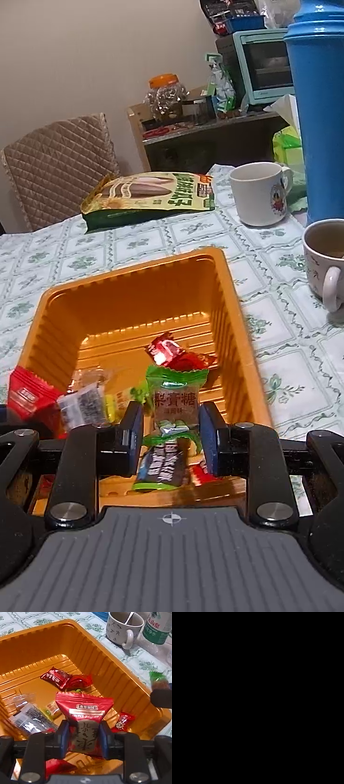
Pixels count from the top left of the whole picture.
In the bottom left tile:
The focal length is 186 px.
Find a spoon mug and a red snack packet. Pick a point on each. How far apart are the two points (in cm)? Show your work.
Spoon mug: at (124, 626), depth ≈ 38.2 cm
Red snack packet: at (84, 713), depth ≈ 14.2 cm
Offset across the image ≈ 16.4 cm
Depth offset = 38.2 - 14.2 = 24.0 cm
Total distance = √(offset across the image² + depth offset²) = √(16.4² + 24.0²) = 29.1 cm
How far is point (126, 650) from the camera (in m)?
0.42
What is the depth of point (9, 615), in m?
0.46
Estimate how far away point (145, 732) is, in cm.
23.4
